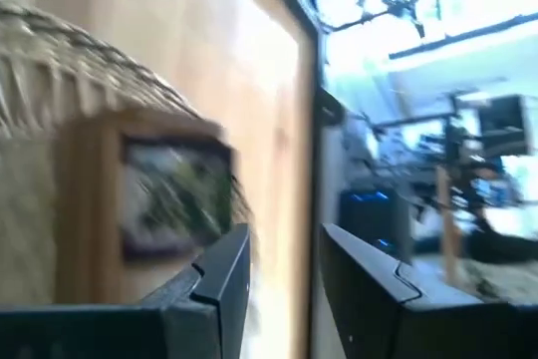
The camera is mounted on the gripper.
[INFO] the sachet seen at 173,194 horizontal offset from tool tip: left: 5.9 cm
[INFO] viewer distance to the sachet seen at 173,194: 18.2 cm
